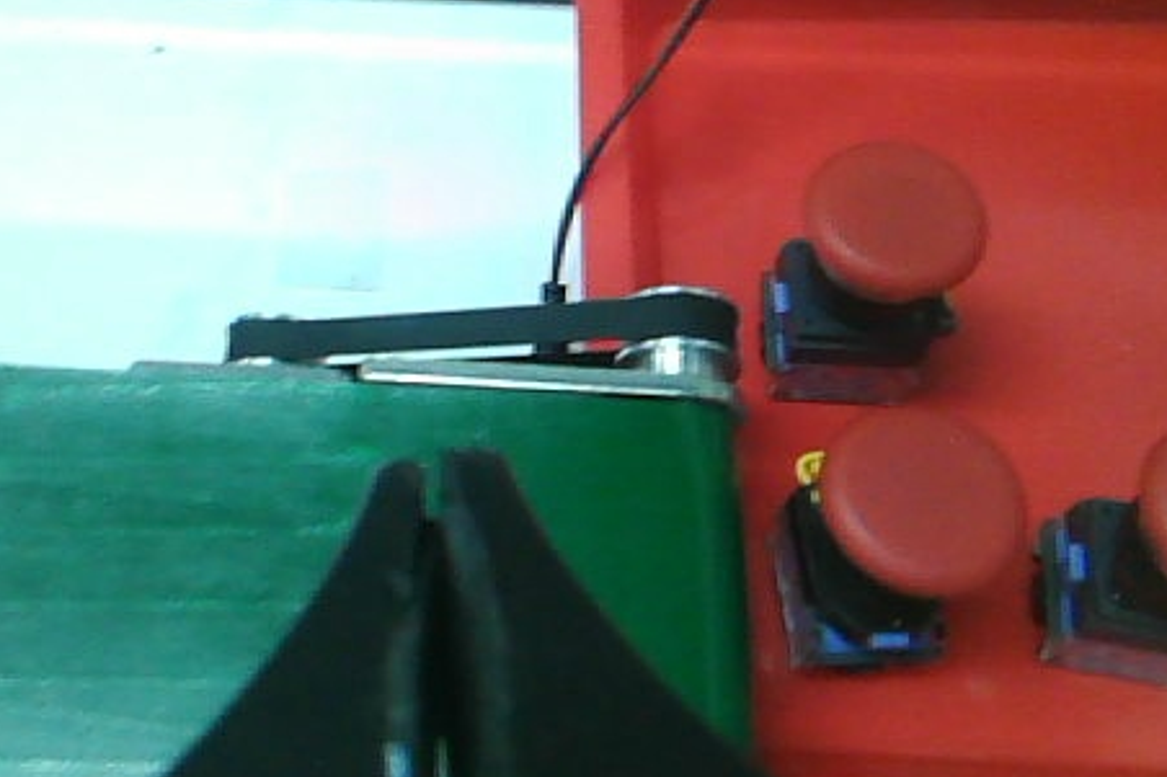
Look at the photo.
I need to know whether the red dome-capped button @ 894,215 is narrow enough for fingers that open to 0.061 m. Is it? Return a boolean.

True

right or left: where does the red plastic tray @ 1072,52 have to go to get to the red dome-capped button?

Left

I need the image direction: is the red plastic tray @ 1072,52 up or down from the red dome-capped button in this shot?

Up

